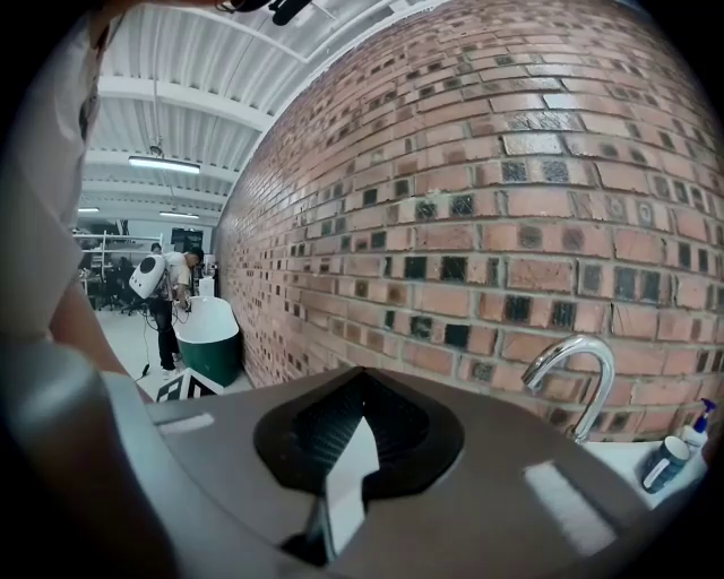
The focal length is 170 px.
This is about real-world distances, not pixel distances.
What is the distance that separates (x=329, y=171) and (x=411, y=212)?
377mm

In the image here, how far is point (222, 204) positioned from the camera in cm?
339.1

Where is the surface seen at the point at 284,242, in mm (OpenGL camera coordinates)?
(-374, 205, -746)

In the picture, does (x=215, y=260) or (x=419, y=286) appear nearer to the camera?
(x=419, y=286)

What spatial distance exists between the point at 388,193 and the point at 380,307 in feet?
0.900

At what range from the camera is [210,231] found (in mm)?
3851

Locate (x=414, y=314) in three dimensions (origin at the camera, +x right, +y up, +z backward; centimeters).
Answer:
(10.5, -6.1, -34.7)

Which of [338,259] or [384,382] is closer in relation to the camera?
[384,382]

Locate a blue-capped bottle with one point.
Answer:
(692, 435)

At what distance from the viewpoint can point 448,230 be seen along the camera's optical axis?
29.8 cm

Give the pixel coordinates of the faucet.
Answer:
[608, 368]

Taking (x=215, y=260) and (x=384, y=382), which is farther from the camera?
(x=215, y=260)

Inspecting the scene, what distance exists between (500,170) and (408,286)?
29.2 cm

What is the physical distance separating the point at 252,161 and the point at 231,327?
6.194ft

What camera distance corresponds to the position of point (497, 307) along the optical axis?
0.809ft

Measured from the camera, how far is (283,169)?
2.683 ft

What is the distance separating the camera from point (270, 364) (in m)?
0.928

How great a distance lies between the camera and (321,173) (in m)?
0.561

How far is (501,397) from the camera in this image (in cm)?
22.8
